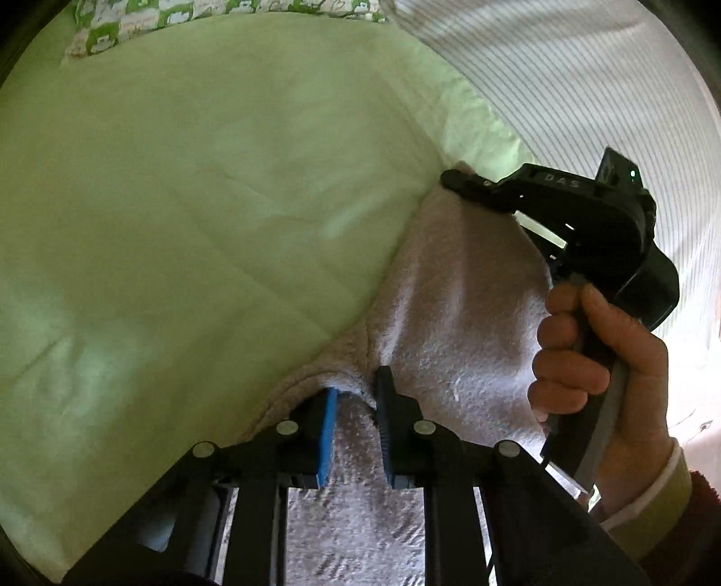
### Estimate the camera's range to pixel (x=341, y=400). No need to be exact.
4 inches

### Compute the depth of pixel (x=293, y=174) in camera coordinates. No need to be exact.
5 inches

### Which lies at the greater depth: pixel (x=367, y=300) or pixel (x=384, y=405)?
pixel (x=367, y=300)

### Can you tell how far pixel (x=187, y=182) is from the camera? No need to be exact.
4 inches

